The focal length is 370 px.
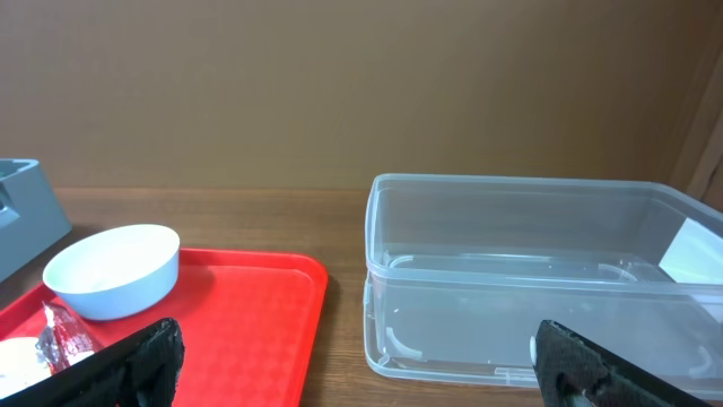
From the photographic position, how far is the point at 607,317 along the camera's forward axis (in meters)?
0.266

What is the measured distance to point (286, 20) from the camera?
20.25 inches

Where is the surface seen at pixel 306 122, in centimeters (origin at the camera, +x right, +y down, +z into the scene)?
(-8.1, -12.6, 58.1)

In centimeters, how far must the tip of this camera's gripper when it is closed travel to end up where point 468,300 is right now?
18.9

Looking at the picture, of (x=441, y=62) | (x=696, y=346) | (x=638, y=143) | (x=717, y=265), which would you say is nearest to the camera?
(x=696, y=346)

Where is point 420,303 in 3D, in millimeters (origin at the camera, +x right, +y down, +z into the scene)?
(47, 76, 275)

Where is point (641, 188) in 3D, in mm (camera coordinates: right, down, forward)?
(306, -15, 392)

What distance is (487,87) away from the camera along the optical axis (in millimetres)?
543

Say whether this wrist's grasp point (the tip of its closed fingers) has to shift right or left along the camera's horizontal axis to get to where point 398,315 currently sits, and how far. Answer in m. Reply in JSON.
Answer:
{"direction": "right", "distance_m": 0.032}

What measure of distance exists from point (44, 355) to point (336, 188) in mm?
430

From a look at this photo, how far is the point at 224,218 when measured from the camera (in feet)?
1.767

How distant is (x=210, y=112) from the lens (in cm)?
57.9

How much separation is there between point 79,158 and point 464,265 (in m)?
0.653

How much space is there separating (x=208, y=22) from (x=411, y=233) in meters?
0.412

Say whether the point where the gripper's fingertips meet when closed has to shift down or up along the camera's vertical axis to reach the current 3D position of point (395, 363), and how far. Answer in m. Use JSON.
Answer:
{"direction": "down", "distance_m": 0.098}

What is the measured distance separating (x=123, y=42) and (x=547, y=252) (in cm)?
65.3

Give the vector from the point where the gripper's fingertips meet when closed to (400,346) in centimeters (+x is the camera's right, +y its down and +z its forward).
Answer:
(3.7, 9.1, 22.4)

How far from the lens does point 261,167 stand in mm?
619

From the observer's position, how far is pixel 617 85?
53.2 centimetres

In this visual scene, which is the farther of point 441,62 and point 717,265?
point 441,62

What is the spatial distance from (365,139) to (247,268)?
280mm

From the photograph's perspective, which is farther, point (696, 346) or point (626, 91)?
point (626, 91)

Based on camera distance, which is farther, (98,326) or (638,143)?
(638,143)

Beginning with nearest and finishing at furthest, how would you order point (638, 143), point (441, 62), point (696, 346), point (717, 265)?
1. point (696, 346)
2. point (717, 265)
3. point (441, 62)
4. point (638, 143)

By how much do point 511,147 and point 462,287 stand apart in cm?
40.4

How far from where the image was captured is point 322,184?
0.629 metres

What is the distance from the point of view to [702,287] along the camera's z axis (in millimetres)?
235
